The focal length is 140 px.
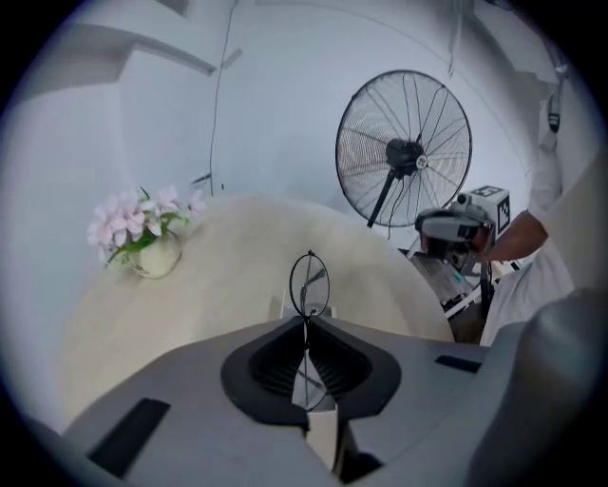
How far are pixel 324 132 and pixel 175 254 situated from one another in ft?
3.989

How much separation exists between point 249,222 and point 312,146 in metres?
0.949

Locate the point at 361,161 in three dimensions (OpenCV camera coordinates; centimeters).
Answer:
(27.2, -39.4, 60.7)

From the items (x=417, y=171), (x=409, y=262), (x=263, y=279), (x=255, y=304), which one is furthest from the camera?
(x=417, y=171)

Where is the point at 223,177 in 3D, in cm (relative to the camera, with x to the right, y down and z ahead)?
(-72.3, -58.5, 111.0)

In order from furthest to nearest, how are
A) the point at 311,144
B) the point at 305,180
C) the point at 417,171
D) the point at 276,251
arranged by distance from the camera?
the point at 305,180
the point at 311,144
the point at 417,171
the point at 276,251

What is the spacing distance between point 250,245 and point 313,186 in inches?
40.65

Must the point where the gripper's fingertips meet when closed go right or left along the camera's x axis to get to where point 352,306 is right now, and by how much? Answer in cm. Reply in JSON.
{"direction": "right", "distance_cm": 9.2}

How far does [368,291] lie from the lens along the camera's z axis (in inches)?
12.19

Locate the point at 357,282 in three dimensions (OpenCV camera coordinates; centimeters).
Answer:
(12.8, 9.5, 32.8)

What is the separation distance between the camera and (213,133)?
2.809 feet

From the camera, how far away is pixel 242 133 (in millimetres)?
920

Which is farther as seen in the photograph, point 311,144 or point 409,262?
point 311,144

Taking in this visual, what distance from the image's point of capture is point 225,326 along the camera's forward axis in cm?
20.1

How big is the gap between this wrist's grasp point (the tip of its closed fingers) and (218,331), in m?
0.194

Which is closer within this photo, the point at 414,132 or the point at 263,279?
the point at 263,279

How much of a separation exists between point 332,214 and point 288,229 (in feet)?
0.745

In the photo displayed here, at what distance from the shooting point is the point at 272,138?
3.182 ft

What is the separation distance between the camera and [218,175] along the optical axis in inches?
42.18

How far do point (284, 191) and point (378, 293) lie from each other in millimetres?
1167

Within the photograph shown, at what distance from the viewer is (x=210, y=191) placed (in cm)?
101.3

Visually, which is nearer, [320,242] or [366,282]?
[366,282]

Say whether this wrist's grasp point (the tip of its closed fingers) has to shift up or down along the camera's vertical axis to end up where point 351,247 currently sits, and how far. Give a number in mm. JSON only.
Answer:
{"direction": "up", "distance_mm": 39}

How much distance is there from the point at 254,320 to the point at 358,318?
198 millimetres

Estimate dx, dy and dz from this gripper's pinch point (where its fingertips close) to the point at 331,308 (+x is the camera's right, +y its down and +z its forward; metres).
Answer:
(0.040, 0.068, 0.138)

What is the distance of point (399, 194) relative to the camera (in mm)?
733

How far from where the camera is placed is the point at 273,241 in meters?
0.389
